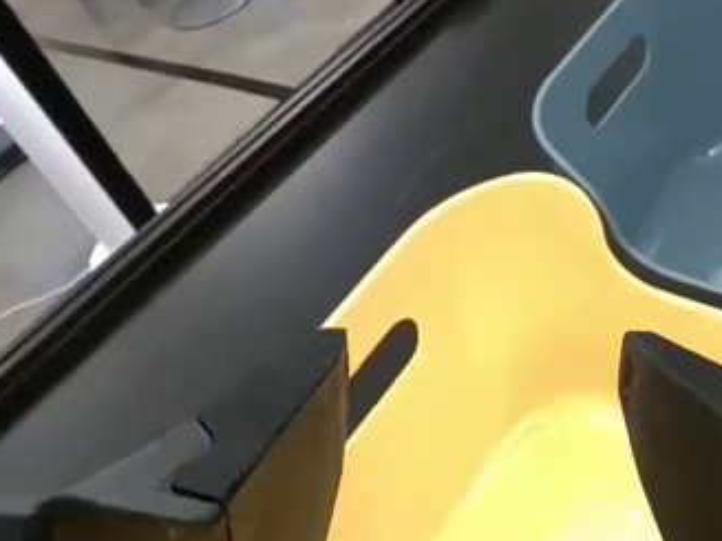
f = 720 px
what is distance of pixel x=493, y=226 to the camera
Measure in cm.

27.4

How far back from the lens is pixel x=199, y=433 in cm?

7.4

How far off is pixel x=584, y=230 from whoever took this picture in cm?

27.0

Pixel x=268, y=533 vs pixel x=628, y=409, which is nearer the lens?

pixel x=268, y=533

